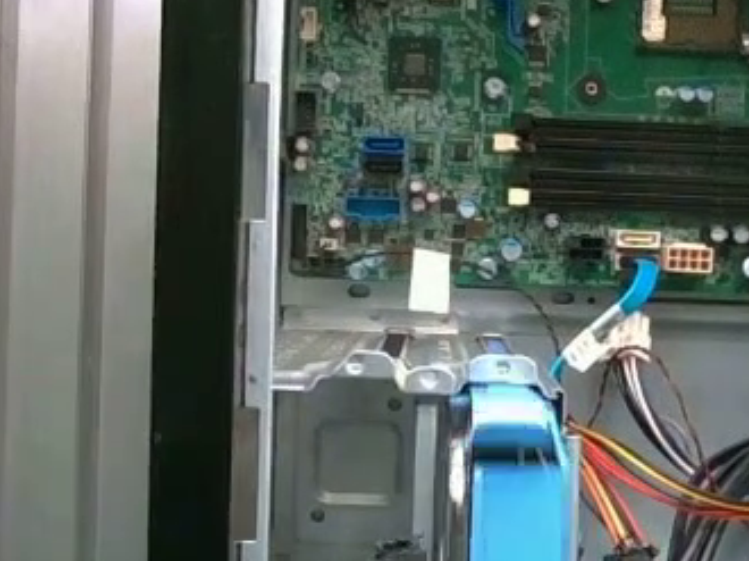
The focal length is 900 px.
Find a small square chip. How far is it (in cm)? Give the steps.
Pixel: (414, 55)
Endpoints: (415, 37), (415, 94)
Size in the image = 94 - 37 = 57 px
Real size ≈ 2.3 cm
Distance from the camera = focal length × real size / size in the image = 900 × 2.3 / 57 = 36.3 cm
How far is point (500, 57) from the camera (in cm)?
36.1
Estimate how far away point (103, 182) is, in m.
0.376
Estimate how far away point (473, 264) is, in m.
0.362
